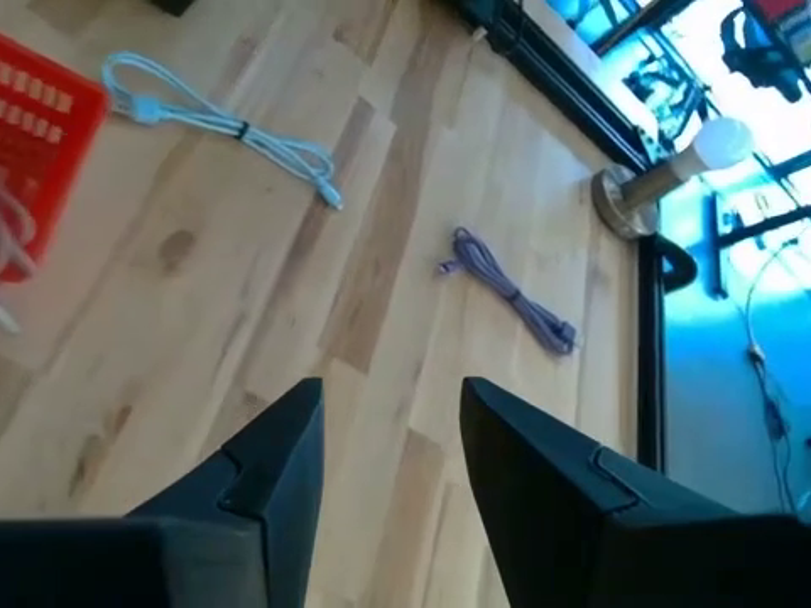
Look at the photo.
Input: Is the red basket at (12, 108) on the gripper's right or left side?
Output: Left, judging by the image.
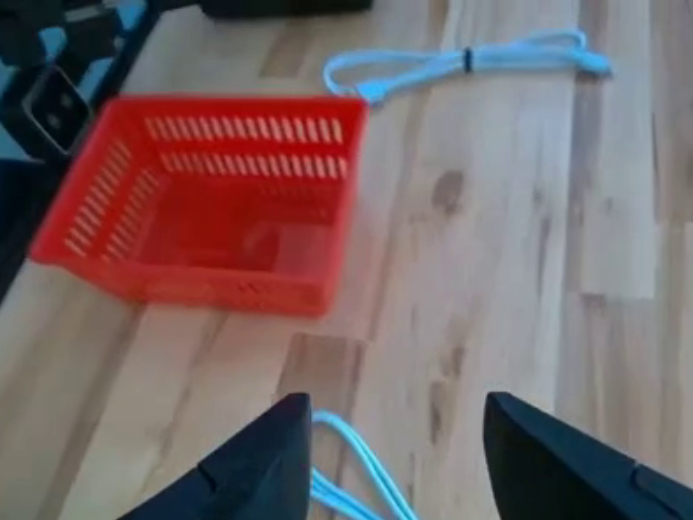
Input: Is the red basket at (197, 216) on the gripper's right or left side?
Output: Left, judging by the image.
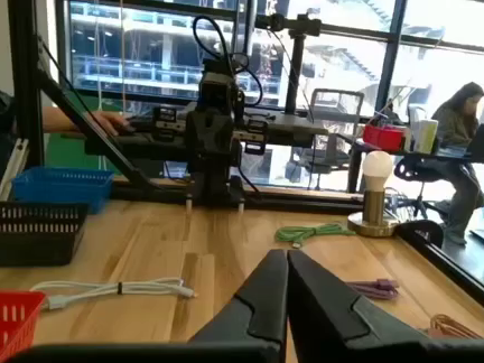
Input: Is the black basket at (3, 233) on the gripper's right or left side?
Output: Left, judging by the image.
